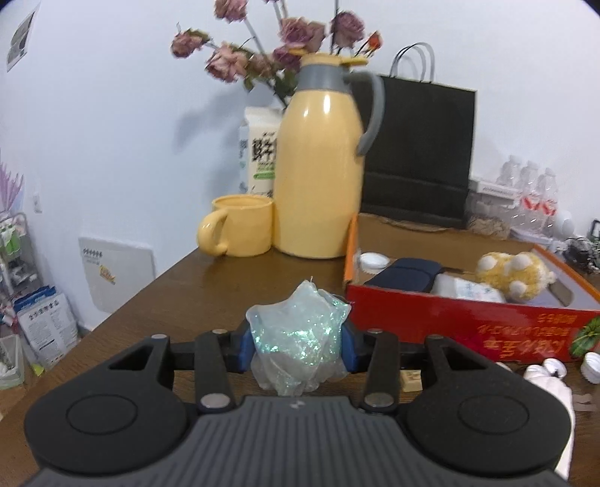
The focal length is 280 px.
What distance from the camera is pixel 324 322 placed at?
12.7 cm

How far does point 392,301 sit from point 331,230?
0.728 feet

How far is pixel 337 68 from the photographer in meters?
0.35

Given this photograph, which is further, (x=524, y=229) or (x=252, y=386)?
(x=524, y=229)

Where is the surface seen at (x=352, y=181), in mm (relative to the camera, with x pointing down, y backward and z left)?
(-99, -395, -78)

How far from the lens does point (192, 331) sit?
0.804 feet

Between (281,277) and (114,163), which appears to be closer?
(281,277)

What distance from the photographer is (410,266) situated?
328 millimetres

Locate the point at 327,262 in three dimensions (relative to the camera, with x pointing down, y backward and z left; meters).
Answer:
(0.018, -0.415, -0.043)

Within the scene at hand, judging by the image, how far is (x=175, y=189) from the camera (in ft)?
2.37

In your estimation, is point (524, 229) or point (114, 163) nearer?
point (524, 229)

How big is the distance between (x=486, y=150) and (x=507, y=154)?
0.07 m

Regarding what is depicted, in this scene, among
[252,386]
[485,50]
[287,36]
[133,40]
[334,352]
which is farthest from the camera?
[133,40]

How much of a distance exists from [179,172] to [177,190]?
5.1 centimetres

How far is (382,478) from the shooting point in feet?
0.12

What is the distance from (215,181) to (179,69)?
347 mm

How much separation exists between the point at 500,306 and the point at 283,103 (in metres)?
0.49

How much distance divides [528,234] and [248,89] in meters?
0.64

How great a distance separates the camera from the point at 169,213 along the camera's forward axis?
0.75 m

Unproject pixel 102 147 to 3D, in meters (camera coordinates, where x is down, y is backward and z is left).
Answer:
(-0.345, -0.723, 0.654)

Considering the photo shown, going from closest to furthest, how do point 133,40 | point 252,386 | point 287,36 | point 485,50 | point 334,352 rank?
point 334,352 < point 252,386 < point 287,36 < point 485,50 < point 133,40

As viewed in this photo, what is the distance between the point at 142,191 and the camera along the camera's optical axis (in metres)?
0.75

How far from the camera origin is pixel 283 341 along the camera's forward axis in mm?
120
